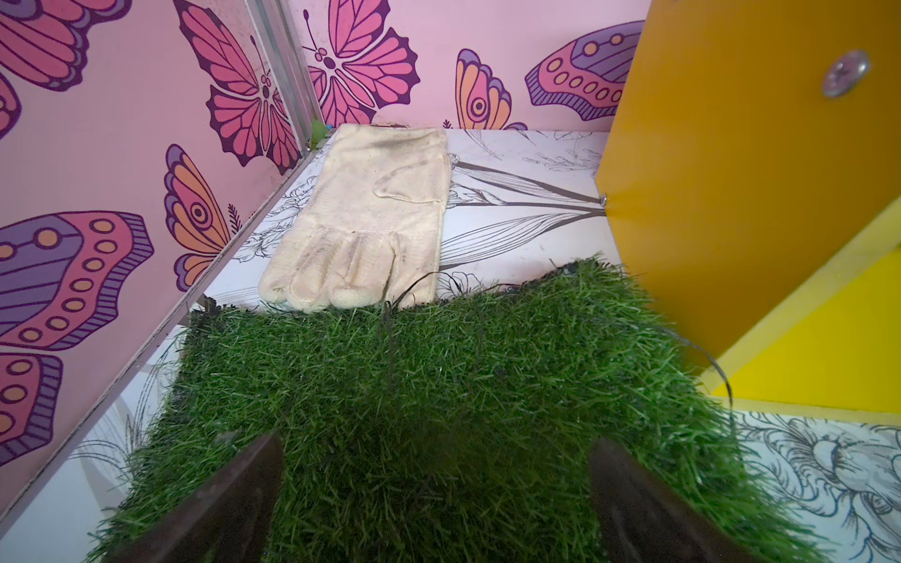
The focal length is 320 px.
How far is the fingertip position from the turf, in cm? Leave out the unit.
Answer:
5.9
